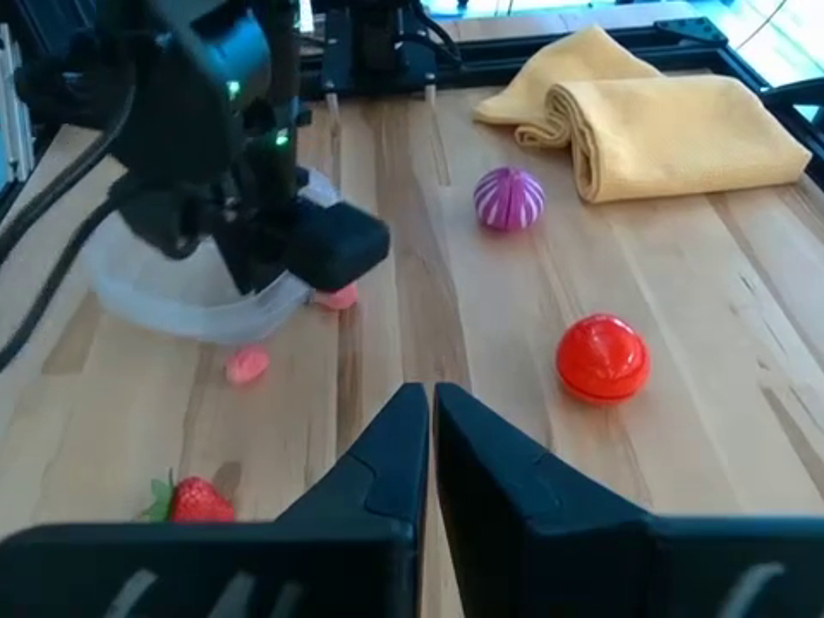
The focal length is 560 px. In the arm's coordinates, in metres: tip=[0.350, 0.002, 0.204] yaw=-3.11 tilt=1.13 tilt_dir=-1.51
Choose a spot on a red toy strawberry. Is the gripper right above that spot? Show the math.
Red toy strawberry: at (189, 500)
Where the gripper would land: below the picture
Offset right in the picture ≈ -0.128 m
Offset up in the picture ≈ 0.072 m
Picture right, in the arm's axes = (cos(yaw), sin(yaw)) = (cos(-3.11), sin(-3.11)) = (-1.000, -0.032)
Picture up, in the arm's axes = (-sin(yaw), cos(yaw)) = (0.032, -1.000)
Move = offset right · picture right + offset up · picture up = -0.128 · (-1.000, -0.032) + 0.072 · (0.032, -1.000) = (0.130, -0.068) m
Goal = tip + move = (0.350, 0.002) + (0.130, -0.068) = (0.480, -0.066) m
Length of the move = √(0.130² + (-0.068)²) = 0.147 m
Lined up (within 0.02 m)? 0.147 ≥ 0.02, so no
